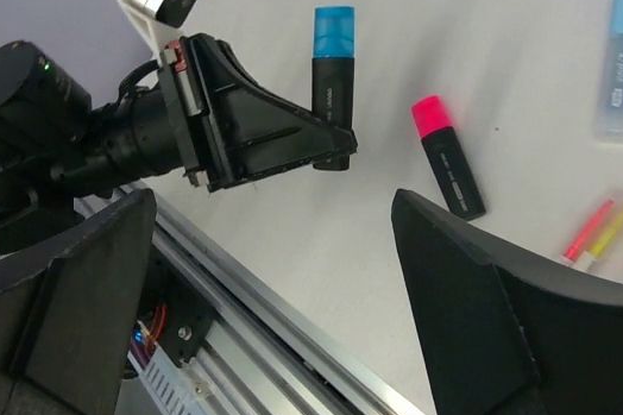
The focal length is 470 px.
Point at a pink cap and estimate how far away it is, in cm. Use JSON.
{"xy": [430, 117], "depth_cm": 37.8}
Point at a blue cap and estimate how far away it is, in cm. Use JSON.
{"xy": [335, 21], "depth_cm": 29.2}
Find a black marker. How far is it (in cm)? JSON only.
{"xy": [333, 75], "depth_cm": 29.2}
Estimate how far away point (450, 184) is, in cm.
35.1
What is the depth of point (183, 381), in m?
0.466
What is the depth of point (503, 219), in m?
0.331
